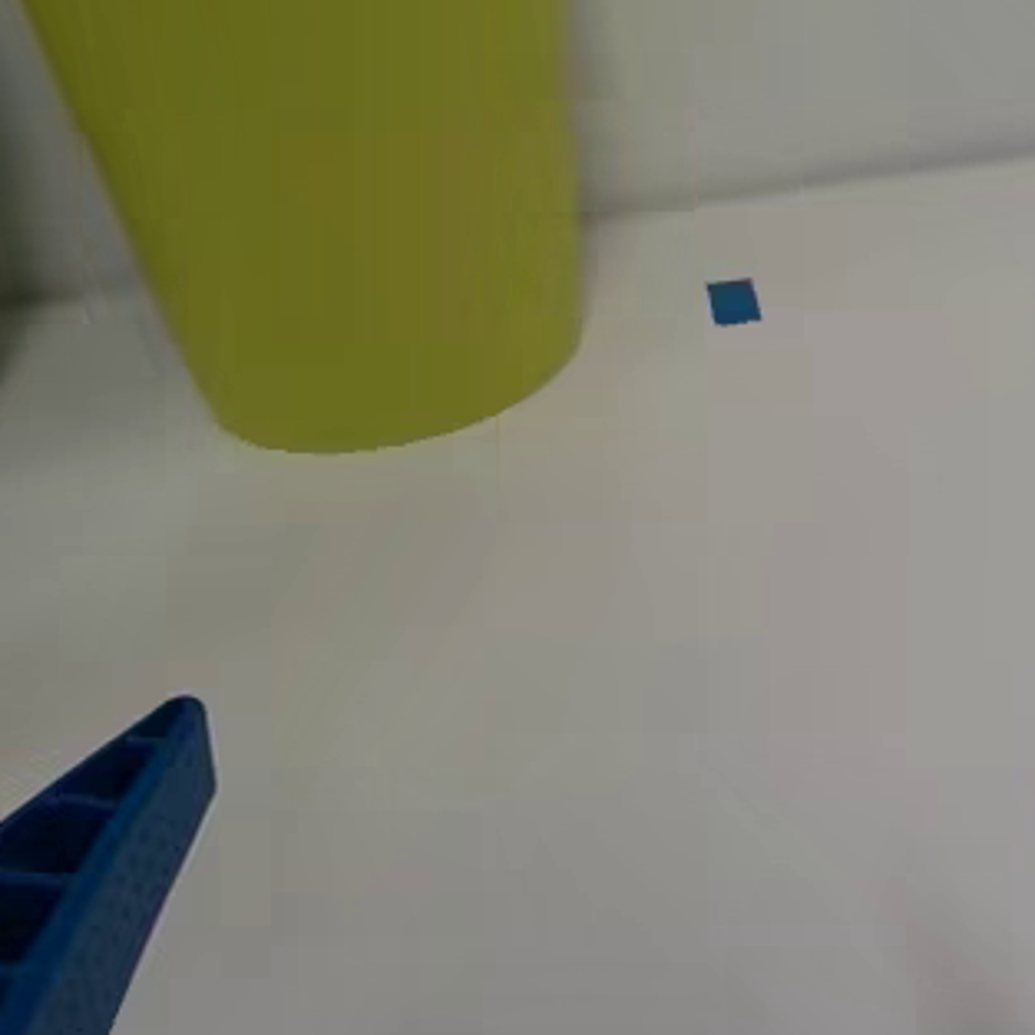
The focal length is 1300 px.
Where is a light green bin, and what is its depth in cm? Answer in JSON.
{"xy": [309, 110], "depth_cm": 39.9}
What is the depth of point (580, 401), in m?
0.480
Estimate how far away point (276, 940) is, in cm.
29.2
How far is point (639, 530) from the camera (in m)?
0.409
